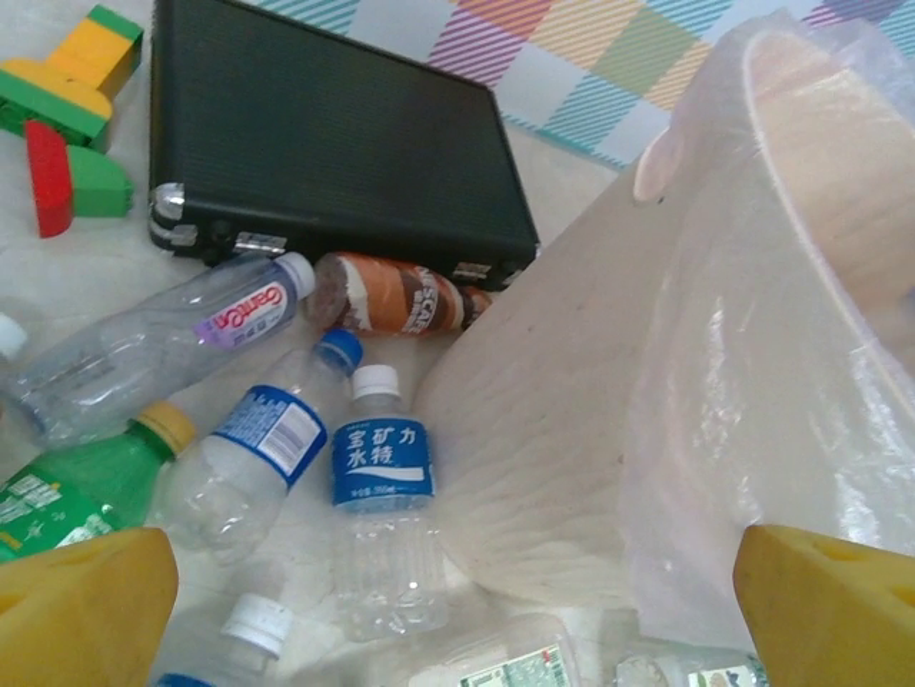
Operator: With pixel x growing to the right, is the green bottle at column 90, row 490's x-coordinate smaller or larger than the gripper's in the camera image?
a: smaller
b: larger
Robot: a
Operator: Which way should the white cap at column 259, row 621 slide to get closer to the centre of the photo, left or right?
a: left
b: right
Robot: b
Operator: Which direction, left or right, would you tug the black rectangular box at column 309, row 142 to get it farther from the middle of the image?
a: right
b: left
Robot: b
Operator: Were the white cap at column 259, row 621 and the green bottle at column 90, row 490 swapped, would the camera then see the green bottle at column 90, row 490 to the right or left of the white cap at column 259, row 621?
a: right
b: left
Robot: a
Operator: If this photo were flipped upside down, would the green bottle at column 90, row 490 appear above the white cap at column 259, row 621?
a: yes
b: no
Robot: b
